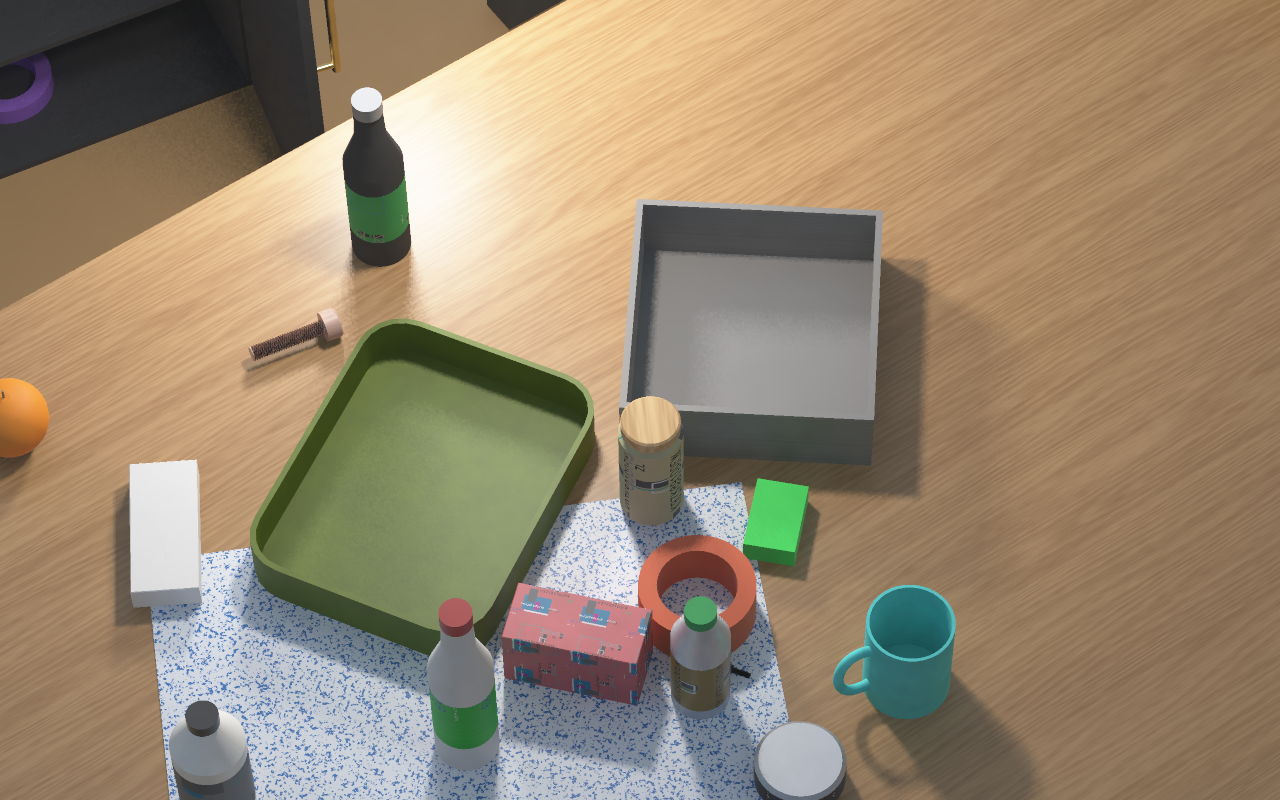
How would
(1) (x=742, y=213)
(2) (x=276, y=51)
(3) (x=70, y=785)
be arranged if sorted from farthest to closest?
(2) (x=276, y=51) > (1) (x=742, y=213) > (3) (x=70, y=785)

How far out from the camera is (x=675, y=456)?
3.86 metres

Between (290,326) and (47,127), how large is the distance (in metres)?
1.13

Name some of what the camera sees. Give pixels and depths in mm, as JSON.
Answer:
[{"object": "box", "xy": [577, 644], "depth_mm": 3786}, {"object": "bin", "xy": [757, 327], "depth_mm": 4076}]

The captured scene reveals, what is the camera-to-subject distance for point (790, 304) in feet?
13.42

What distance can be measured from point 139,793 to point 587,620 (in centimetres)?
44.3

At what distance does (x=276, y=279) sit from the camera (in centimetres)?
411.9

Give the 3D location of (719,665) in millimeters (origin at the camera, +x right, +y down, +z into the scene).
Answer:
(73, 243, 3757)

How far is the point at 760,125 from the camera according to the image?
422.3 cm

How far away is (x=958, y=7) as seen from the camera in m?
4.31

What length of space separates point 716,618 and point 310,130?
127.0 cm

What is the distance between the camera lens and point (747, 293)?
4.10 meters

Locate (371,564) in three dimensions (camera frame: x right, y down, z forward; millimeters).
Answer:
(-256, 157, 3923)

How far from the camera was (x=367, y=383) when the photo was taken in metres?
4.04

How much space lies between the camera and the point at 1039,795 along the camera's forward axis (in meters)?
3.78

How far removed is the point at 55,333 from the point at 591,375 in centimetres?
53.6

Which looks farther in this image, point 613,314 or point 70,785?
point 613,314

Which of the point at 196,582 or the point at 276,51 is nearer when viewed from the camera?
the point at 196,582
